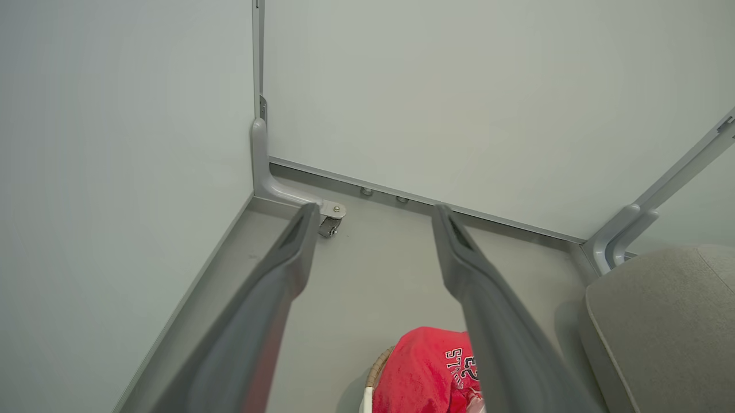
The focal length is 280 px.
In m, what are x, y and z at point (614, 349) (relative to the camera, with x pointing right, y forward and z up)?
(0.446, 0.484, -0.280)

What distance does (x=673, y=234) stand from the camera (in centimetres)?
75.0

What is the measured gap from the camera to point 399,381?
0.319m

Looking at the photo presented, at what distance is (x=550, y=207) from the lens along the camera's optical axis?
72.6 cm

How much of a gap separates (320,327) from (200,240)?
0.859 ft

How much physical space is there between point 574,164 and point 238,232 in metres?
0.782

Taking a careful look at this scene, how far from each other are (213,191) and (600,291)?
0.748m

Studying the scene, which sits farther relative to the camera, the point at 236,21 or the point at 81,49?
the point at 236,21

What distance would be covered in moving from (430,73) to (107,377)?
646 mm

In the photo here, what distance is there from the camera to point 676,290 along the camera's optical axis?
0.423 meters

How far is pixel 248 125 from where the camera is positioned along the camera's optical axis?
489 mm

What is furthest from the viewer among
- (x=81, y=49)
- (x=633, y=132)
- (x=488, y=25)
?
(x=633, y=132)

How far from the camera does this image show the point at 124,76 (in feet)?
0.713

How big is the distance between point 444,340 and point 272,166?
632 millimetres

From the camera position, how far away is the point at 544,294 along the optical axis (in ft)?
2.323

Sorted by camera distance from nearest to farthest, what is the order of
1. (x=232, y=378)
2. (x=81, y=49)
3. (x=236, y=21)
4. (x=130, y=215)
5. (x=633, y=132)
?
(x=232, y=378) → (x=81, y=49) → (x=130, y=215) → (x=236, y=21) → (x=633, y=132)

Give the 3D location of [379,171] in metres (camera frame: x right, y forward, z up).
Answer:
(0.027, 0.700, 0.061)

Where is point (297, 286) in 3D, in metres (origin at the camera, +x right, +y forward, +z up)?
(-0.022, 0.083, -0.027)

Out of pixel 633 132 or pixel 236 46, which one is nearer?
pixel 236 46

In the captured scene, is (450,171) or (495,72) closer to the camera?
(495,72)

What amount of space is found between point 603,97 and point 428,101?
34.2 cm

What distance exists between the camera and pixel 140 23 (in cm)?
21.8

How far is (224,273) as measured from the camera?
0.542m
